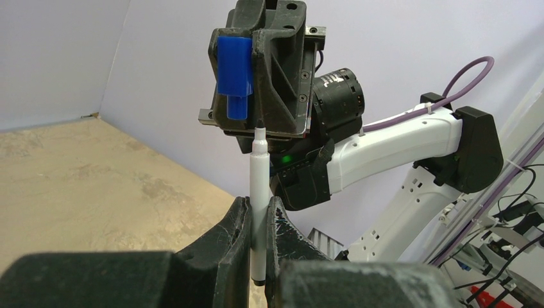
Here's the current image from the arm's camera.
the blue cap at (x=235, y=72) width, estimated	14 mm.
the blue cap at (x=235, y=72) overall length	33 mm.
